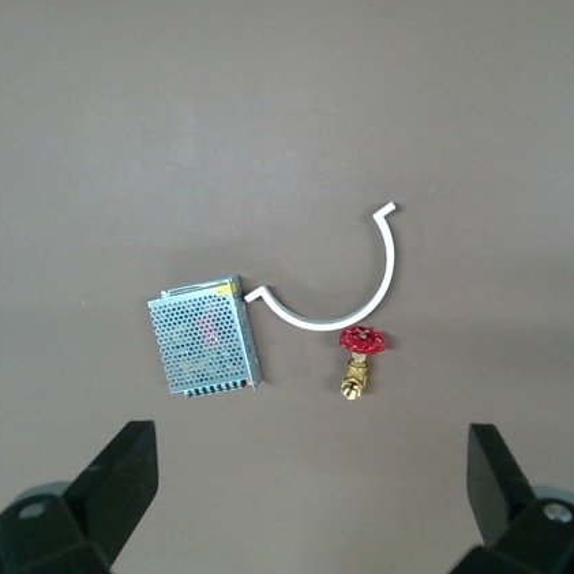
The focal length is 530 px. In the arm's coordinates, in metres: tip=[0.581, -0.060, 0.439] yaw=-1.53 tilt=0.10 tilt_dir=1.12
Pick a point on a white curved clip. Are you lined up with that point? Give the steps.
White curved clip: pixel (311, 325)
Going straight down, the gripper lands at: (371, 290)
Offset right in the picture ≈ -0.069 m
Offset up in the picture ≈ -0.036 m
Picture right, in the arm's axes = (cos(yaw), sin(yaw)) = (cos(-1.53), sin(-1.53)) = (0.041, -0.999)
Picture up, in the arm's axes = (-sin(yaw), cos(yaw)) = (0.999, 0.041)
Move = offset right × picture right + offset up × picture up = -0.069 × (0.041, -0.999) + (-0.036) × (0.999, 0.041) = (-0.039, 0.067) m
Goal = tip + move = (0.581, -0.060) + (-0.039, 0.067) = (0.542, 0.007) m
Distance to move = √((-0.039)² + 0.067²) = 0.078 m
Lined up (within 0.02 m)? 0.078 ≥ 0.02, so no
